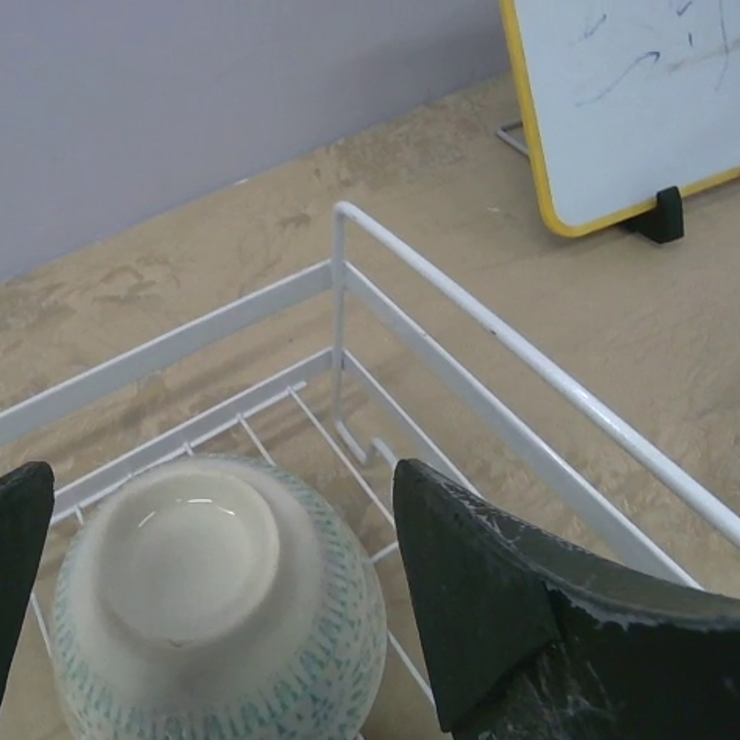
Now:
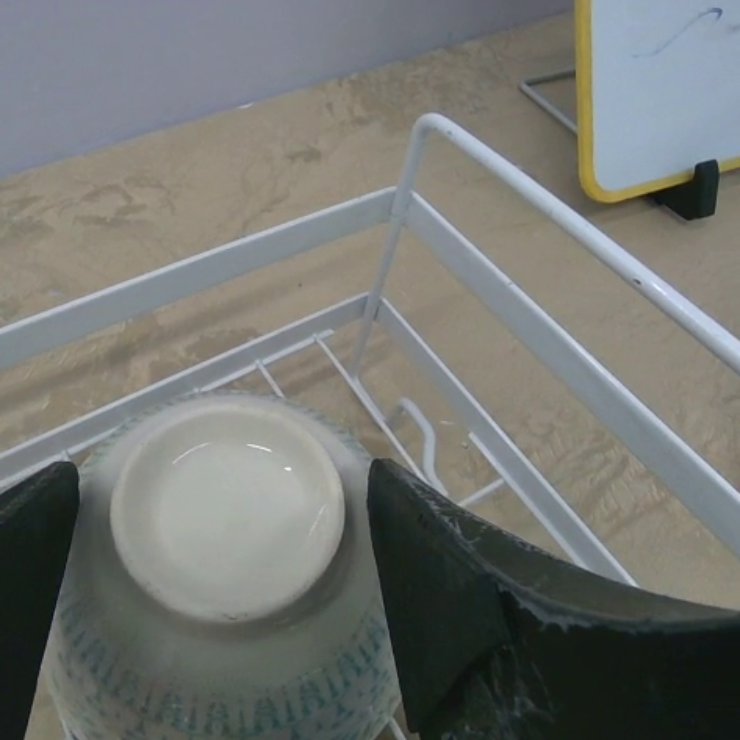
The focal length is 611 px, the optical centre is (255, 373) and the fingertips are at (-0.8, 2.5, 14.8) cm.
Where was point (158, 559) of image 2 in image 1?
[126, 599]
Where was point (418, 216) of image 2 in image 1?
[354, 282]
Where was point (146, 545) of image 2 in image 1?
[118, 589]
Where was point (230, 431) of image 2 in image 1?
[189, 492]
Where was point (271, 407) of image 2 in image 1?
[226, 468]
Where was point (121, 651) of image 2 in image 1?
[98, 671]
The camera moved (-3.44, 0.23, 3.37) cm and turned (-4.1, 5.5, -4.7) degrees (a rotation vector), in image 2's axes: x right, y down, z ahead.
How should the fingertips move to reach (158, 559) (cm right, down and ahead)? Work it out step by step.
Match in image 1: (126, 599)
Lens distortion: small
Without the rotation = (126, 599) rotated by (4.1, -5.5, 4.7) degrees = (50, 542)
Disparity in x = 50 - 158 = -108 px
Pixels from centre = 50 - 255 = -205 px
Depth = (focal length * move right - pixels from centre * move ahead) / disparity = (611 * (-3.44) - (-205) * 3.37) / (-108) = (-2101.84 - (-690.85)) / (-108) = -1410.99 / (-108) = 13.1 cm
Right of the camera = (x - centre x) * depth / focal length = (158 - 255) * 13.1 / 611 = -2.1 cm
Down from the camera = (y - centre y) * depth / focal length = (559 - 373) * 13.1 / 611 = 4.0 cm
From the fingertips = (right, down, depth) - fingertips = (-2.1, 4.0, 13.1) - (-0.8, 2.5, 14.8) = (-1.3, 1.5, -1.7) cm
Between the fingers? yes
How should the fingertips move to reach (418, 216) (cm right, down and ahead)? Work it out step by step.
Match in image 1: (354, 282)
Lens distortion: small
Without the rotation = (354, 282) rotated by (4.1, -5.5, 4.7) degrees = (304, 244)
Disparity in x = 304 - 418 = -114 px
Pixels from centre = 304 - 255 = 49 px
Depth = (focal length * move right - pixels from centre * move ahead) / disparity = (611 * (-3.44) - 49 * 3.37) / (-114) = (-2101.84 - 165.13) / (-114) = -2266.97 / (-114) = 19.9 cm
Right of the camera = (x - centre x) * depth / focal length = (418 - 255) * 19.9 / 611 = 5.3 cm
Down from the camera = (y - centre y) * depth / focal length = (216 - 373) * 19.9 / 611 = -5.1 cm
From the fingertips = (right, down, depth) - fingertips = (5.3, -5.1, 19.9) - (-0.8, 2.5, 14.8) = (6.1, -7.6, 5.1) cm
Between the fingers? no
